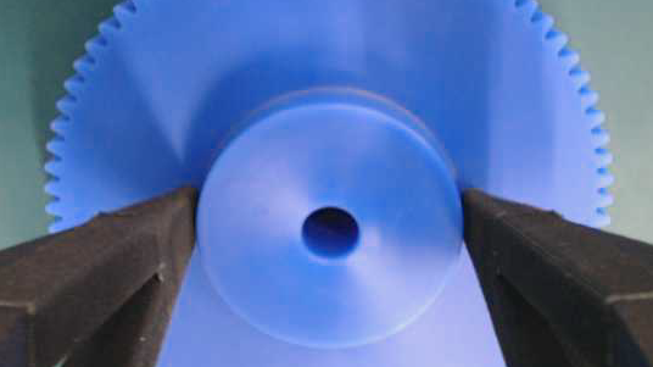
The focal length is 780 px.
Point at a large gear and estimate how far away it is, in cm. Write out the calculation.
Pixel: (335, 77)
Endpoints: (189, 272), (553, 27)
Apparent size = sqrt((553 - 189)^2 + (272 - 27)^2) = 439 px
True size ≈ 9.9 cm
Depth = focal length * true size / apparent size = 780 * 9.9 / 439 = 17.6 cm
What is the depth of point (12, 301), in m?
0.095
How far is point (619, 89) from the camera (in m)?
0.183
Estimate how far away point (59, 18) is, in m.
0.175
